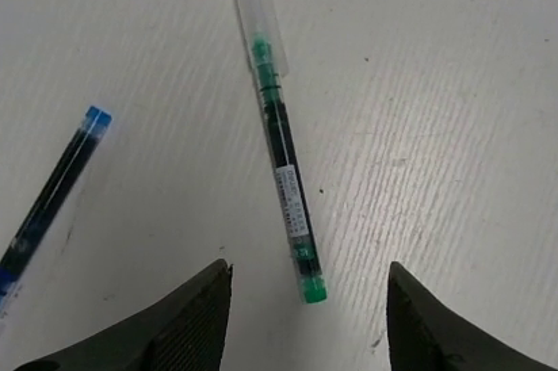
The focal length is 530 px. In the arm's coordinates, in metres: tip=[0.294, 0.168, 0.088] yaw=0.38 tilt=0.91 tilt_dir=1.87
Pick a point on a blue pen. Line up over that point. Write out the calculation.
Blue pen: pixel (30, 232)
Going straight down, the gripper lands at: (294, 257)
Error right in the image ~ -0.108 m
Error up in the image ~ 0.009 m
Image right, in the arm's axes = (cos(yaw), sin(yaw)) = (cos(0.38), sin(0.38)) = (0.929, 0.371)
Image up, in the arm's axes = (-sin(yaw), cos(yaw)) = (-0.371, 0.929)
Move = error right * image right + error up * image up = -0.108 * (0.929, 0.371) + 0.009 * (-0.371, 0.929) = (-0.104, -0.032) m
Target = tip + move = (0.294, 0.168) + (-0.104, -0.032) = (0.190, 0.136) m
Length of the move = sqrt((-0.104)**2 + (-0.032)**2) = 0.109 m
Lined up already (within 0.02 m)? 0.109 >= 0.02, so no
